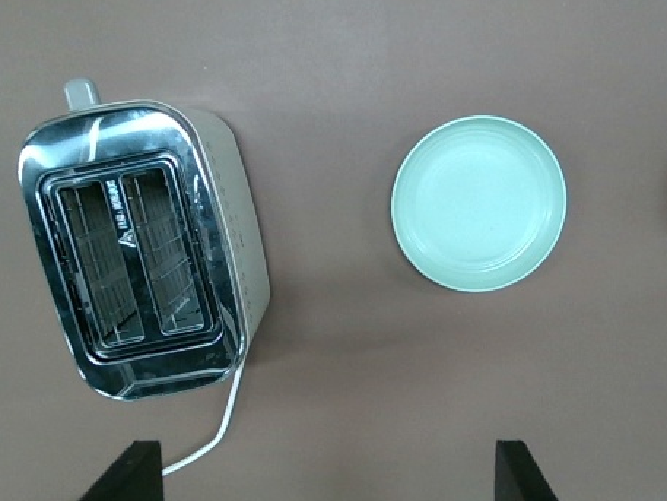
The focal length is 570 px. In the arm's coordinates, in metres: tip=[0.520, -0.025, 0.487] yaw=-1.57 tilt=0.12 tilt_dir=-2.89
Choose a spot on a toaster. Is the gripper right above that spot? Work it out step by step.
Toaster: at (136, 192)
Spot straight below the gripper: (344, 205)
Error right in the image ~ -0.170 m
Error up in the image ~ 0.041 m
Image right, in the arm's axes = (cos(yaw), sin(yaw)) = (cos(-1.57), sin(-1.57)) = (0.001, -1.000)
Image up, in the arm's axes = (-sin(yaw), cos(yaw)) = (1.000, 0.001)
Move = error right * image right + error up * image up = -0.170 * (0.001, -1.000) + 0.041 * (1.000, 0.001) = (0.041, 0.170) m
Target = tip + move = (0.520, -0.025) + (0.041, 0.170) = (0.561, 0.145) m
Length of the move = sqrt(0.041**2 + 0.170**2) = 0.175 m
Lined up (within 0.02 m)? 0.175 >= 0.02, so no
